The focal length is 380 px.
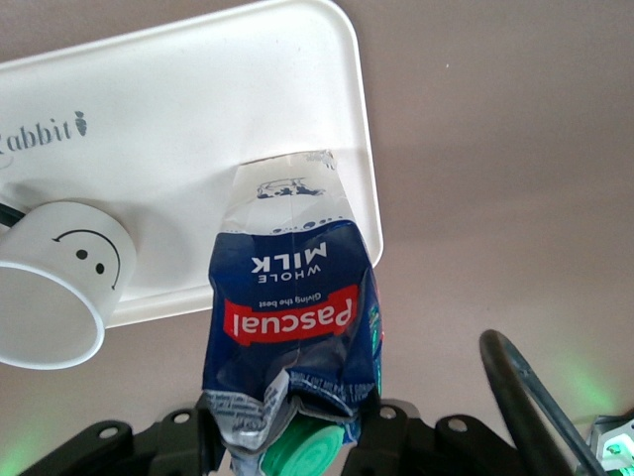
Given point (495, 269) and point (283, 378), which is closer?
point (283, 378)

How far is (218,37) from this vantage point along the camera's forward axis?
23.8 cm

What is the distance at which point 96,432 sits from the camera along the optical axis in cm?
10.5

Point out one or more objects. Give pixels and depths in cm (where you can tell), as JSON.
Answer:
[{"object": "cream tray", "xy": [198, 100], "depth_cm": 25.8}, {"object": "milk", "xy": [290, 297], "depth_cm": 14.2}, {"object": "black cable", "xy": [524, 398]}, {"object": "smiley", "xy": [85, 255], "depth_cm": 25.3}]

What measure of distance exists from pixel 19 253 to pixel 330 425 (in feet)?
0.712

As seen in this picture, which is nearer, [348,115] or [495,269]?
[348,115]

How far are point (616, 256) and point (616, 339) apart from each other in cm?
13.0

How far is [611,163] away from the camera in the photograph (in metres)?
0.308

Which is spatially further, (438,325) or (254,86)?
(438,325)

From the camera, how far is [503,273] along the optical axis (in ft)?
1.200

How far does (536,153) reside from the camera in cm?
30.0

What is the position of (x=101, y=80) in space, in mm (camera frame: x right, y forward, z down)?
(-142, 247, -103)

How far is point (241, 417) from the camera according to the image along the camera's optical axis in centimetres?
11.6

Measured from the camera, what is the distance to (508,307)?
391mm

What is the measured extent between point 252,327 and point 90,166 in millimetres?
219

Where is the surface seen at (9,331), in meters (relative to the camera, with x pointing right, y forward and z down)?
(-0.208, 0.255, 0.062)

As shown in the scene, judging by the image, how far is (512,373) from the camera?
10.3 cm

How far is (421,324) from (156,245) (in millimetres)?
268
